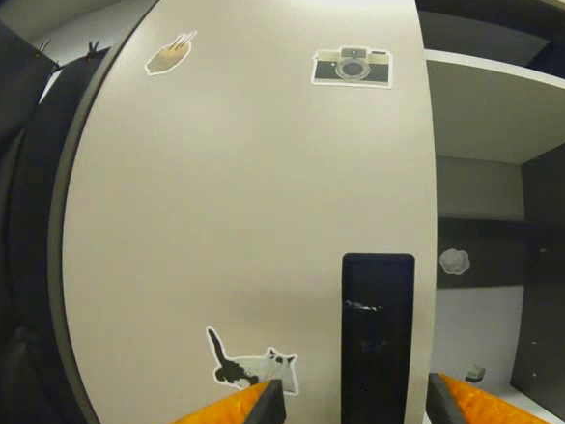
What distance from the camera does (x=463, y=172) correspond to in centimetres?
39.0

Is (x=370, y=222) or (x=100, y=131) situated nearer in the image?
(x=370, y=222)

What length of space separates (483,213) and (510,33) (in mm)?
291

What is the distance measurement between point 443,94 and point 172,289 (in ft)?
0.932

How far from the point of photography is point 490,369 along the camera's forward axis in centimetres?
33.3

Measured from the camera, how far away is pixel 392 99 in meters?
0.152

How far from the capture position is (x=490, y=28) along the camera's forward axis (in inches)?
8.88

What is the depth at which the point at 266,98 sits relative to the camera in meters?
0.168

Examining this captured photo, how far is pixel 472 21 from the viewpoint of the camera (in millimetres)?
225

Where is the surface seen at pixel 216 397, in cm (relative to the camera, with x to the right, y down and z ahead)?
(-4.5, 11.8, 14.6)

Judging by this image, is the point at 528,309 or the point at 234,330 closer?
the point at 234,330

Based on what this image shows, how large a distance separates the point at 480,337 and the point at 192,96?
1.575ft

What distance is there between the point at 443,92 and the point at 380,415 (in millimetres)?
288

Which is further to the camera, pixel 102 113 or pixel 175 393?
pixel 102 113

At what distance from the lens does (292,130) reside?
160 millimetres

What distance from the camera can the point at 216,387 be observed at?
0.482ft

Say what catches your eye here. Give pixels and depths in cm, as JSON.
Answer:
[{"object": "shelves", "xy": [507, 101], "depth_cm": 22.3}]

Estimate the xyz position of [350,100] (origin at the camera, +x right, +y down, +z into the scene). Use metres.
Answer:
(0.034, -0.070, 0.157)
